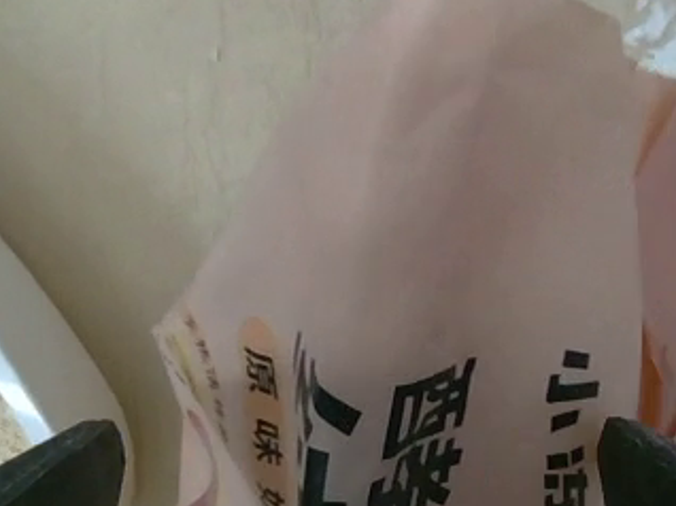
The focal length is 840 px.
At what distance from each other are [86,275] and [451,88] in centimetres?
22.6

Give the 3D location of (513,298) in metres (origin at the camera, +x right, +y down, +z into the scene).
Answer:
(0.026, 0.007, 0.122)

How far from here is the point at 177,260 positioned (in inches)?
11.87

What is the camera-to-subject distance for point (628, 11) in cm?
25.8

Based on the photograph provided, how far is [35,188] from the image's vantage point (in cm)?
31.5

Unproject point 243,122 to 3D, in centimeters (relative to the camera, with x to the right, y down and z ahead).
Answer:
(-3.2, -4.4, 29.2)

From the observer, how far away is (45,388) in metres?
0.238

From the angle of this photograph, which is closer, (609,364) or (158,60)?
(609,364)

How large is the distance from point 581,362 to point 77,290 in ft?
0.743

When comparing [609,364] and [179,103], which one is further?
[179,103]

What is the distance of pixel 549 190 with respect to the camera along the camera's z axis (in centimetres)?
12.4

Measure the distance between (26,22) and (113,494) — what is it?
220 mm

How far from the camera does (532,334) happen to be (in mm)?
124

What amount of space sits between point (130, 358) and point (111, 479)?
0.551 ft

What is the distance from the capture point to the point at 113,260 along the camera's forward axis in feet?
1.011

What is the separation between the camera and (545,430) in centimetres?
12.8

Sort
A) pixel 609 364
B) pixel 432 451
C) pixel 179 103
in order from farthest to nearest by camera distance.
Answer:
1. pixel 179 103
2. pixel 609 364
3. pixel 432 451

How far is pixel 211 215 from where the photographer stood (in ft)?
0.975

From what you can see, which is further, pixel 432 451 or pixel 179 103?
pixel 179 103

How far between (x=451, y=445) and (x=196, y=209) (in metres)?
0.197

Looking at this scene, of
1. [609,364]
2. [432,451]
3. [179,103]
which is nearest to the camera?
[432,451]

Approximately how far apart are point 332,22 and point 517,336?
0.184m

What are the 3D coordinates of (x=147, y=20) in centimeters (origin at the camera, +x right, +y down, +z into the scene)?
(-6.5, -8.0, 29.9)
